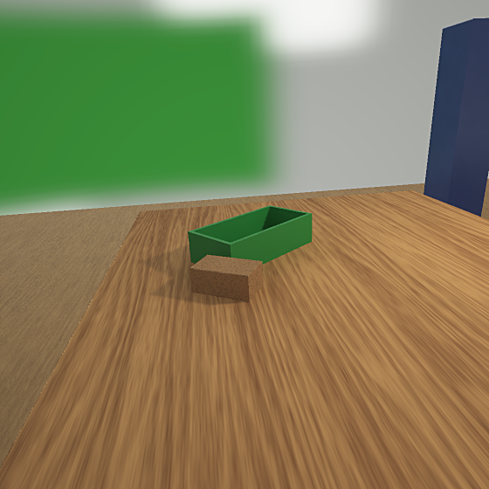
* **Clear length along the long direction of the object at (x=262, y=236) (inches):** 6.4
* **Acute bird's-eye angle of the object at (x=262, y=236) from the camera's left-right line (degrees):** 45
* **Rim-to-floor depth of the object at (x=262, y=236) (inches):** 1.6
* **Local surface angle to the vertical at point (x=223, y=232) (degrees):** 0
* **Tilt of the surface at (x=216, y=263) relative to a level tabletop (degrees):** 0
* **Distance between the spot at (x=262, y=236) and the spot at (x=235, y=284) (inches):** 4.2
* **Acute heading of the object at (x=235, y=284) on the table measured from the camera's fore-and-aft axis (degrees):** 66
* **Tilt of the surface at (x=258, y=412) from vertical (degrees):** 90
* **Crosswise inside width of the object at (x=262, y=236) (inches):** 3.0
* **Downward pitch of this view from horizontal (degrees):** 20
